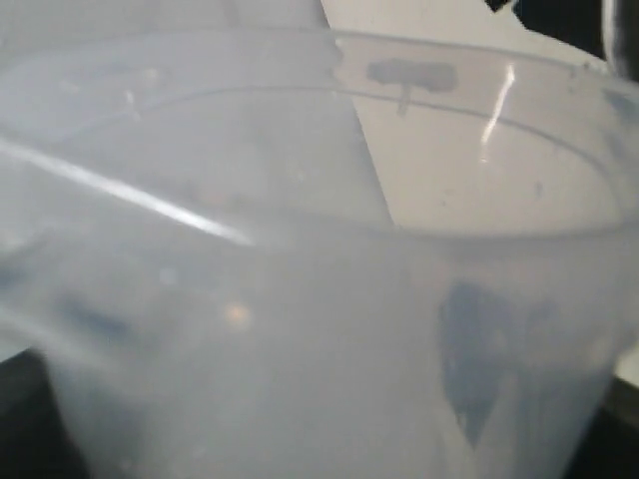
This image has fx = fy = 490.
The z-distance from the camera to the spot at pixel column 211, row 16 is 58.6 cm.
